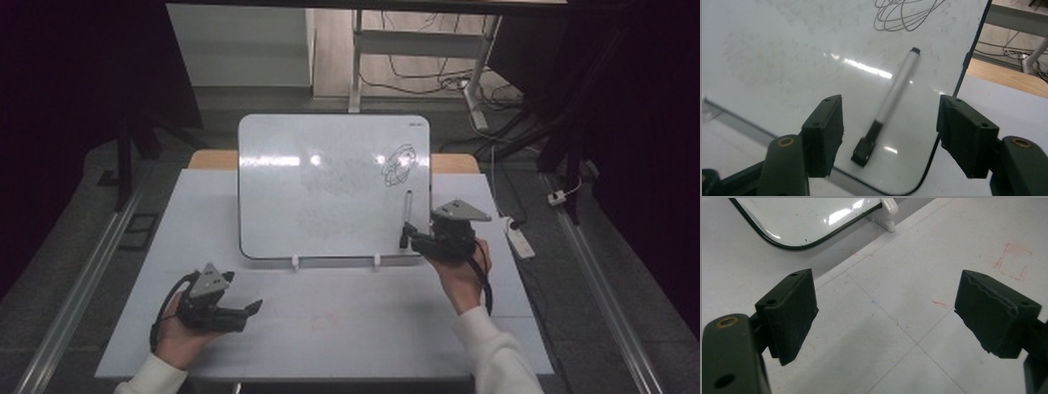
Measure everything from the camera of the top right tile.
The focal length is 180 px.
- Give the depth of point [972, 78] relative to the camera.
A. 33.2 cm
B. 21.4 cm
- A
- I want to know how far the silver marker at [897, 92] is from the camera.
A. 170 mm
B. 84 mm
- A
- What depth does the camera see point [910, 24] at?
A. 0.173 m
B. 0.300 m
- A
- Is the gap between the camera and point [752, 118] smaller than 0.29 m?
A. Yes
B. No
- A
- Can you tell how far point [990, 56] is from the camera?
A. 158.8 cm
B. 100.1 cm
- A
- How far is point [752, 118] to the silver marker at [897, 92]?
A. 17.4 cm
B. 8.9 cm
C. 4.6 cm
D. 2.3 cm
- A
